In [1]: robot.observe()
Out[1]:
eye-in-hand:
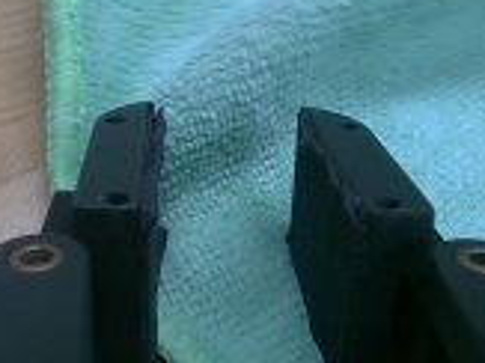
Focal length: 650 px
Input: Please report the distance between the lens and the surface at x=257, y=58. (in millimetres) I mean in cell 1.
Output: 107
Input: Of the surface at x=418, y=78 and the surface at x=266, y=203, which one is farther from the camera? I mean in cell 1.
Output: surface at x=418, y=78
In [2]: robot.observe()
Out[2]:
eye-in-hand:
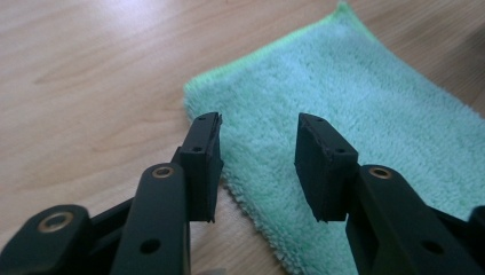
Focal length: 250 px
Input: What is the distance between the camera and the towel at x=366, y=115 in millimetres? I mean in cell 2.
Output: 124
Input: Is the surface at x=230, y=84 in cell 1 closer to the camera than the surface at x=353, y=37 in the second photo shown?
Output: Yes
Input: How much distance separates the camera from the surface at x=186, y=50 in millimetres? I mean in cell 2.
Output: 151
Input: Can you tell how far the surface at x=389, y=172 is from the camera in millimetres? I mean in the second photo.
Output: 71
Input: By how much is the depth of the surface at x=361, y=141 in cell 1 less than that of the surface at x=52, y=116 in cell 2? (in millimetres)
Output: 35
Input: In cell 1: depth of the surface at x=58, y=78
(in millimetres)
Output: 106
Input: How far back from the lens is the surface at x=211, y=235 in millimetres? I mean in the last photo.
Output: 109
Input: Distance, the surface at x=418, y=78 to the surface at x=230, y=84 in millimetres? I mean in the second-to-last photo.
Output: 44
